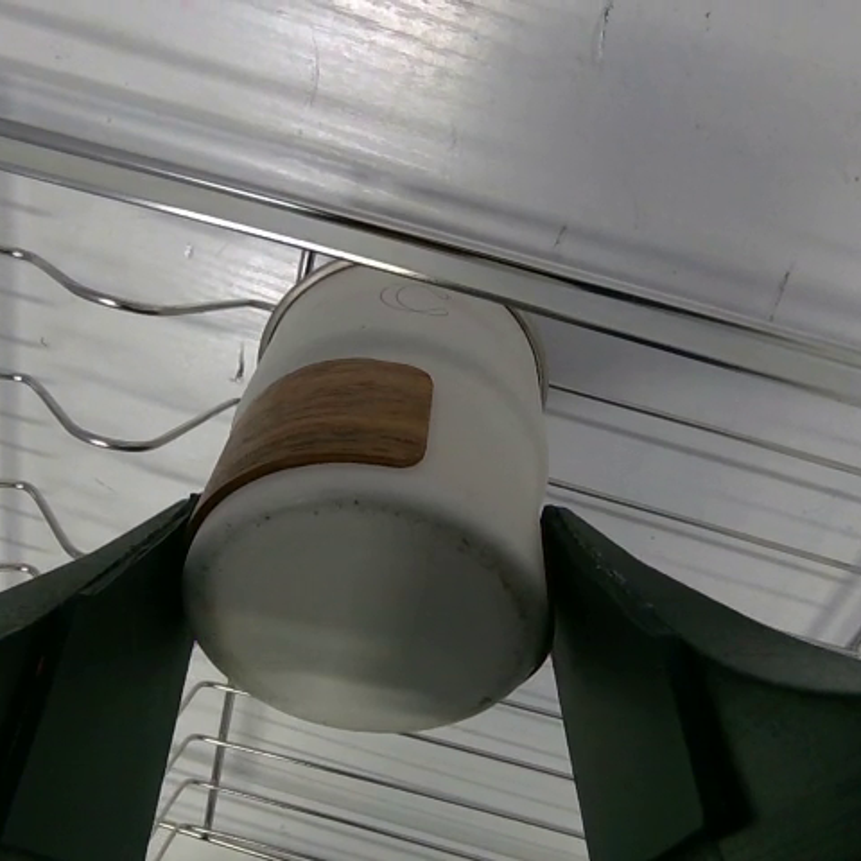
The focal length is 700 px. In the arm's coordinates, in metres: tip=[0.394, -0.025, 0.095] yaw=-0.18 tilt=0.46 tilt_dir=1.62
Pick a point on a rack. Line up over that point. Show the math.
Rack: pixel (330, 781)
Spot straight below the gripper: (374, 518)
Offset right in the picture ≈ -0.036 m
Offset up in the picture ≈ -0.200 m
Picture right, in the arm's axes = (cos(yaw), sin(yaw)) = (cos(-0.18), sin(-0.18)) = (0.984, -0.179)
Picture up, in the arm's axes = (-sin(yaw), cos(yaw)) = (0.179, 0.984)
Move = offset right * picture right + offset up * picture up = -0.036 * (0.984, -0.179) + (-0.200) * (0.179, 0.984) = (-0.071, -0.190) m
Goal = tip + move = (0.394, -0.025) + (-0.071, -0.190) = (0.323, -0.215) m
Length of the move = sqrt((-0.071)^2 + (-0.190)^2) = 0.203 m
Lined up before moving (within 0.02 m)? 0.203 >= 0.02, so no
